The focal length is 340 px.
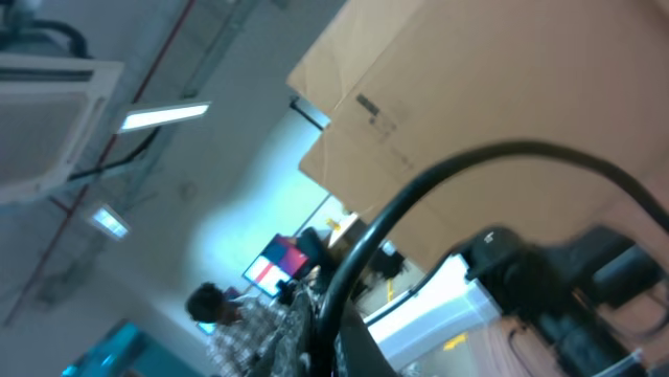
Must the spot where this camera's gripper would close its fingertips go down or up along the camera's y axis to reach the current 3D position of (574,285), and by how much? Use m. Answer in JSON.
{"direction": "down", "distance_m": 0.060}

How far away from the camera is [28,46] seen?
1549 mm

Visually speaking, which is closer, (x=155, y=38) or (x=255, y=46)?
(x=155, y=38)

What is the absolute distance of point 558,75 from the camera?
2.577ft

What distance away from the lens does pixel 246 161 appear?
10.920ft

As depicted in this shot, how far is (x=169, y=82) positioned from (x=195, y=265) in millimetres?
1871

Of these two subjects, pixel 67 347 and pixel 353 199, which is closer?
pixel 353 199

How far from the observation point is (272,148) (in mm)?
3280

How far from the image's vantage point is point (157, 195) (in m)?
3.441

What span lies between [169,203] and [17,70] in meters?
2.263

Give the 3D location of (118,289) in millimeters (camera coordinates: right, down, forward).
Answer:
(-2339, 1122, 3696)

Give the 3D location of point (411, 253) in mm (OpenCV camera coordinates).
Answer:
(216, 181, 921)

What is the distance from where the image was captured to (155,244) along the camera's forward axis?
357.0 centimetres

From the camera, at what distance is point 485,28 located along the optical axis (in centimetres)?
77.4

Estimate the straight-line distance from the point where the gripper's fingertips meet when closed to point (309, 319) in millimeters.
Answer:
20

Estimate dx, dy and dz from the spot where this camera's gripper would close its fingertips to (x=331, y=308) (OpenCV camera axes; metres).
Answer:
(0.000, -0.006, -0.014)

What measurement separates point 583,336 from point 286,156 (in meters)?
3.082

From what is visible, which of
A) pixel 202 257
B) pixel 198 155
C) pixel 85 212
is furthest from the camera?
pixel 202 257

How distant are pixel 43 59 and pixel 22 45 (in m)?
0.229

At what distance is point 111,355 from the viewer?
3.484 meters

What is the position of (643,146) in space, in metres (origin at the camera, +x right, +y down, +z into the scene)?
(0.752, -0.099, 0.811)

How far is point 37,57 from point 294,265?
1.931 metres

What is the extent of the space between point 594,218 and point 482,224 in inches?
10.68

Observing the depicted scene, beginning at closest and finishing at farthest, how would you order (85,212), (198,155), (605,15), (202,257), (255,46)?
(605,15)
(85,212)
(255,46)
(198,155)
(202,257)

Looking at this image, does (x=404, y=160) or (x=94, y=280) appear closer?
(x=404, y=160)

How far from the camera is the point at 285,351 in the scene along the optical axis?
6.3 centimetres

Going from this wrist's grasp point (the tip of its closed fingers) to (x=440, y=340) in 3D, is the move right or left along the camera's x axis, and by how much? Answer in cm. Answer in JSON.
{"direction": "right", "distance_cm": 11.2}
